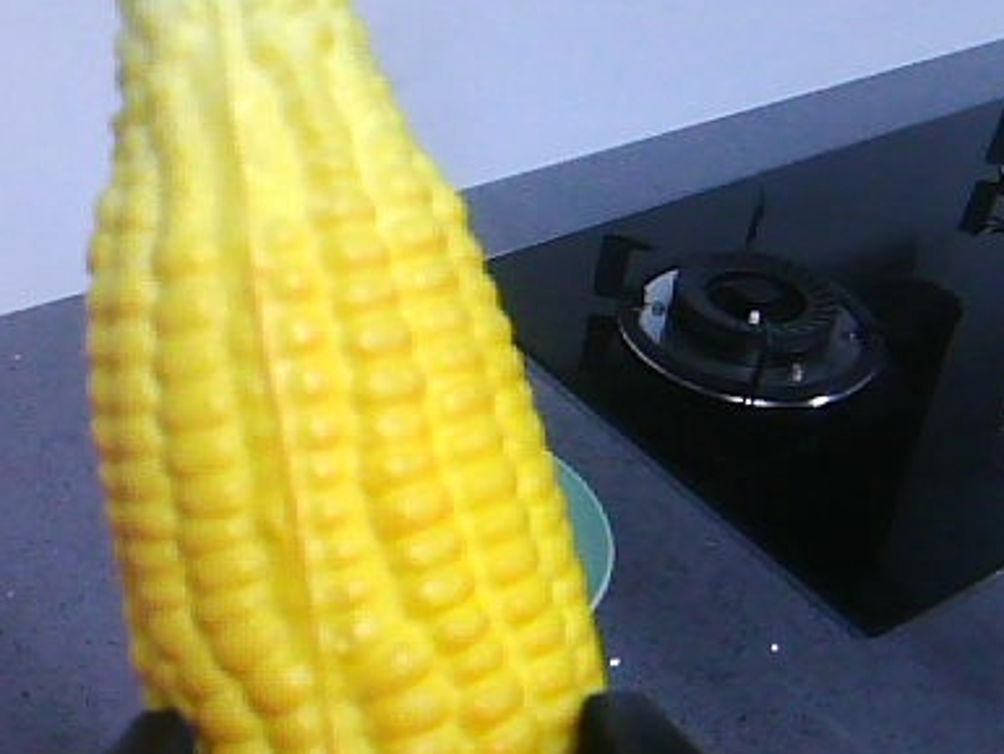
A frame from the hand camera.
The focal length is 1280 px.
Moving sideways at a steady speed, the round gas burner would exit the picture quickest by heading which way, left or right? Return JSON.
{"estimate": "right"}
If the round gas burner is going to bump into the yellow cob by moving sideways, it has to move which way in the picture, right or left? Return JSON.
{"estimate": "left"}
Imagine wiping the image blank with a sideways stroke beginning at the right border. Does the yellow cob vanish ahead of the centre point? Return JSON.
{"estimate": "no"}
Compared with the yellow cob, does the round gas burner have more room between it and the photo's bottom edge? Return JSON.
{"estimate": "yes"}
